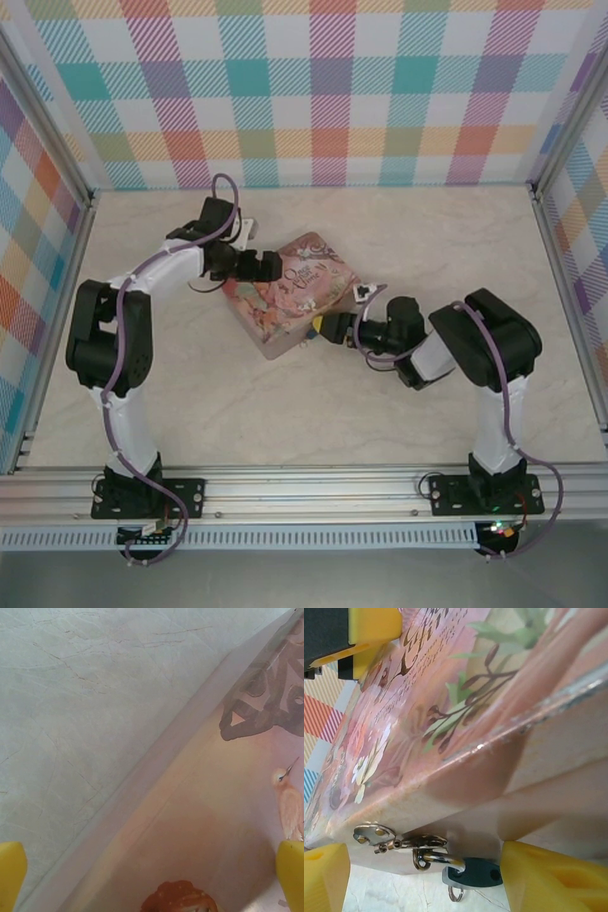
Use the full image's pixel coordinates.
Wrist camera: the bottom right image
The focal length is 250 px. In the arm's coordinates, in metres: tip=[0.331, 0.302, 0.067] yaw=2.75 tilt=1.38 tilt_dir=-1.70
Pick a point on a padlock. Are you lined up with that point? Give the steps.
Padlock: at (474, 872)
Where the gripper would land if lowered vertically: (424, 854)
Gap right in the picture ≈ -0.005 m (as if seen from straight overhead; perspective puts the point's pixel right of the landing spot)
Gap up in the picture ≈ 0.002 m
Picture right, in the arm's axes = (cos(yaw), sin(yaw)) = (cos(2.75), sin(2.75)) = (-0.924, 0.382)
Picture up, in the arm's axes = (-sin(yaw), cos(yaw)) = (-0.382, -0.924)
Move = gap right * picture right + gap up * picture up = -0.005 * (-0.924, 0.382) + 0.002 * (-0.382, -0.924) = (0.004, -0.004) m
Target = tip + move = (0.331, 0.302) + (0.004, -0.004) = (0.335, 0.298) m
Length of the move = sqrt(0.004^2 + (-0.004)^2) = 0.006 m
Lined up (within 0.02 m)? 0.006 < 0.02, so yes
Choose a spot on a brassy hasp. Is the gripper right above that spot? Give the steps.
Brassy hasp: at (401, 841)
Where the gripper would land if lowered vertically: (424, 854)
Gap right in the picture ≈ -0.004 m
Gap up in the picture ≈ 0.005 m
Picture right, in the arm's axes = (cos(yaw), sin(yaw)) = (cos(2.75), sin(2.75)) = (-0.924, 0.382)
Picture up, in the arm's axes = (-sin(yaw), cos(yaw)) = (-0.382, -0.924)
Move = gap right * picture right + gap up * picture up = -0.004 * (-0.924, 0.382) + 0.005 * (-0.382, -0.924) = (0.002, -0.006) m
Target = tip + move = (0.331, 0.302) + (0.002, -0.006) = (0.333, 0.296) m
Length of the move = sqrt(0.002^2 + (-0.006)^2) = 0.006 m
Lined up (within 0.02 m)? 0.006 < 0.02, so yes
